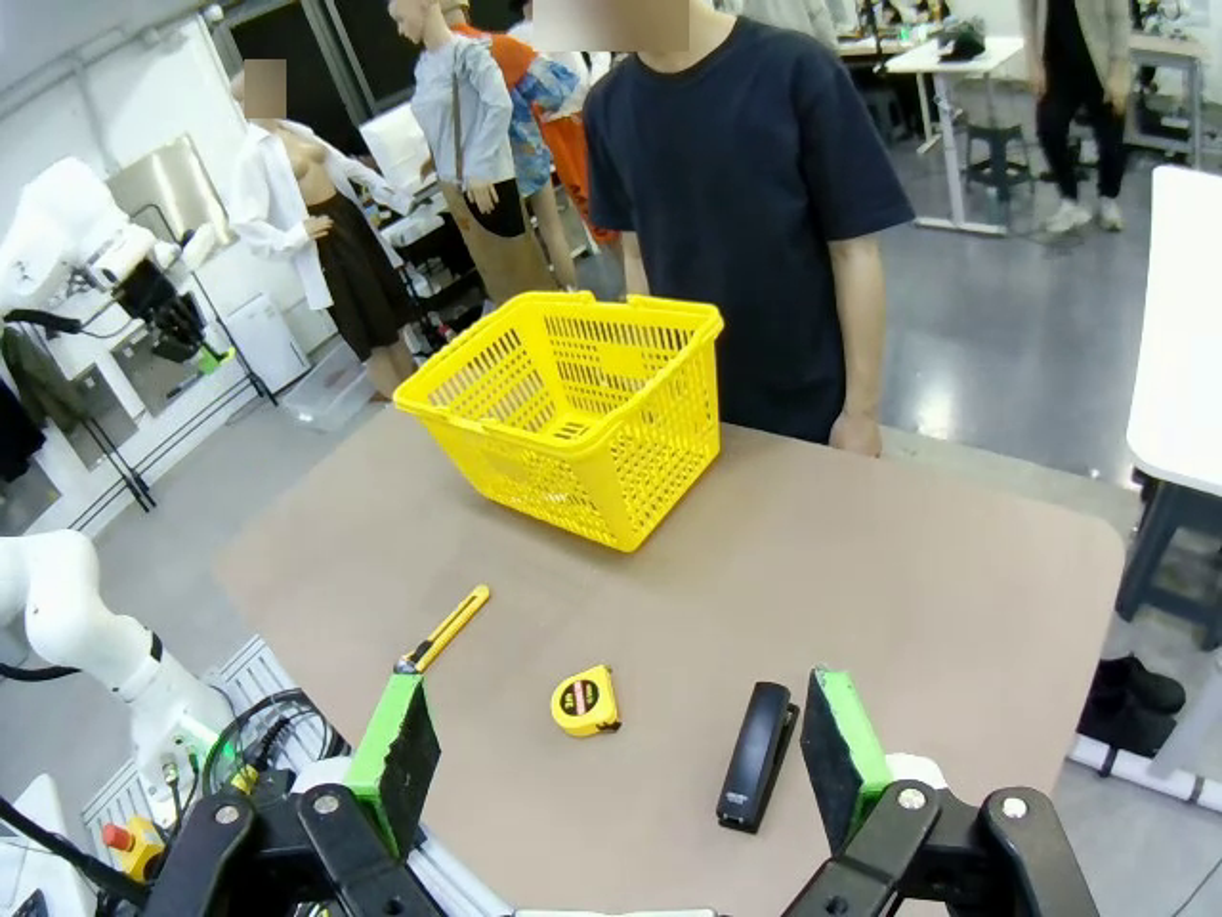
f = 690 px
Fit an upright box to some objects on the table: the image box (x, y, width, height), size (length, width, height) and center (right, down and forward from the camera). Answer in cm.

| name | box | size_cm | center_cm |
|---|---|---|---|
| black stapler | [716, 682, 84, 151] | [11.2, 3.4, 5.3] | [11.8, 23.8, 49.9] |
| yellow tape measure | [552, 665, 69, 72] | [5.8, 5.8, 2.3] | [-2.1, 22.9, 61.0] |

